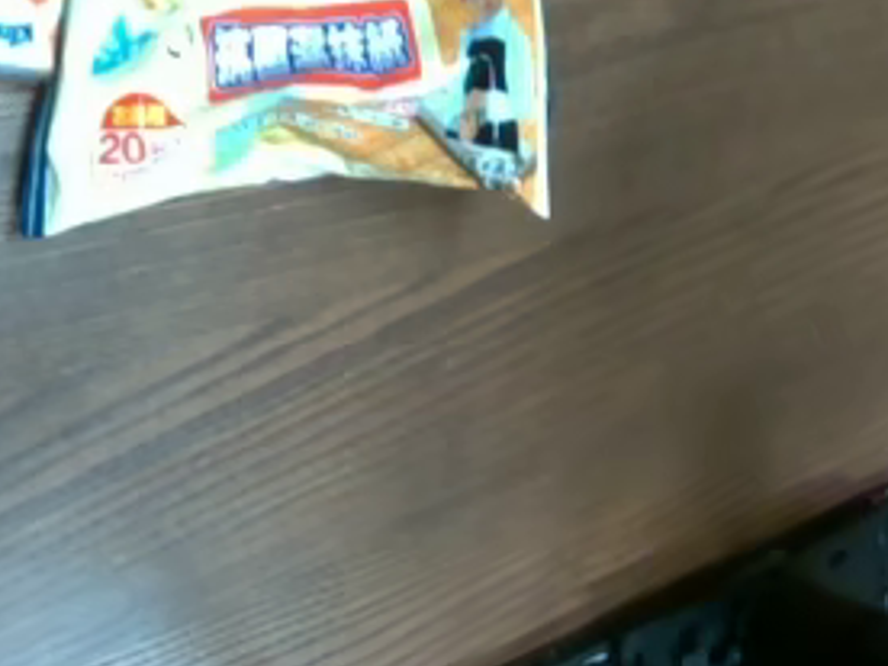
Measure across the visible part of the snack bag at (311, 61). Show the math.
Physical size ≈ 18.9 cm
Edge pixels: (59, 67), (544, 57)
Size in the image = √((544 − 59)² + (67 − 57)²) = 485 px
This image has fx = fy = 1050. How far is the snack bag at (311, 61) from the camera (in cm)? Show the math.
Depth = focal length × physical size ÷ size in the image = 1050 × 18.9 ÷ 485 = 40.9 cm
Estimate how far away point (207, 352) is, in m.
0.447
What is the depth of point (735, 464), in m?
0.586
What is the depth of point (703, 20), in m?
0.544
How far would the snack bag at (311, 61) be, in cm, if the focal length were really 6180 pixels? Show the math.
Depth = focal length × physical size ÷ size in the image = 6180 × 18.9 ÷ 485 = 240.8 cm
